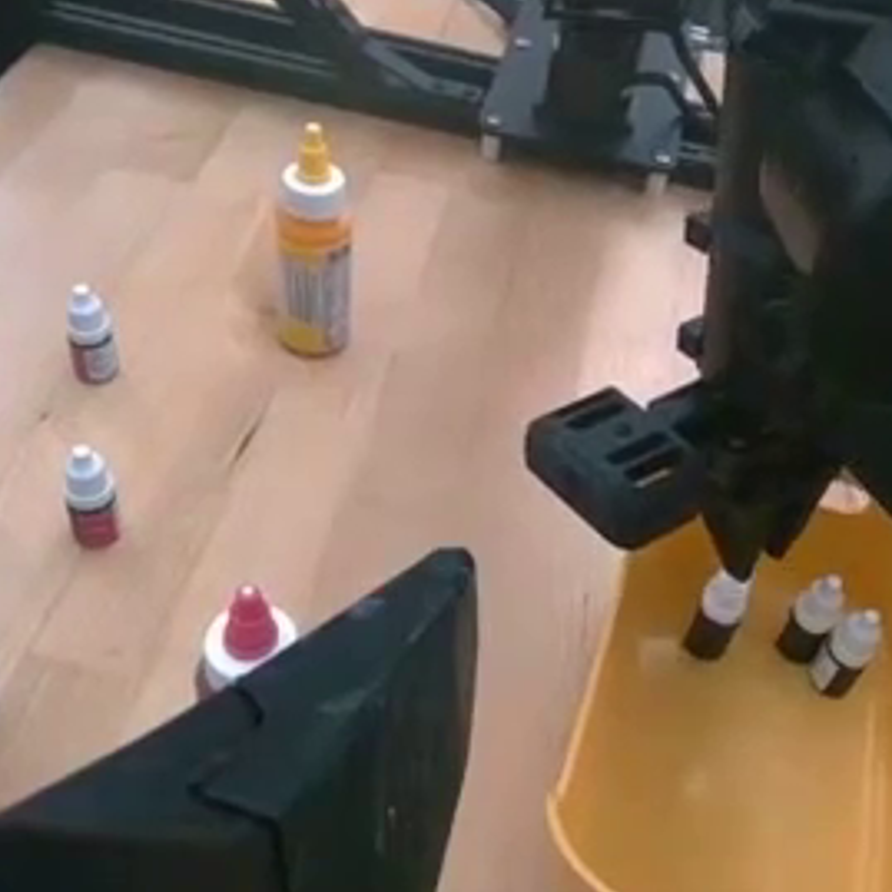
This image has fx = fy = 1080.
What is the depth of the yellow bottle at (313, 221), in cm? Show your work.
Actual span ≈ 11.3 cm
Edges: (313, 124), (313, 356)
Span in pixels = 356 - 124 = 232 px
Distance = focal length · actual span / span in pixels = 1080 · 11.3 / 232 = 52.6 cm
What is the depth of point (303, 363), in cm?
53.0
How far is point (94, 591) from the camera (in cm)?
42.3
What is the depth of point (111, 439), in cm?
47.6
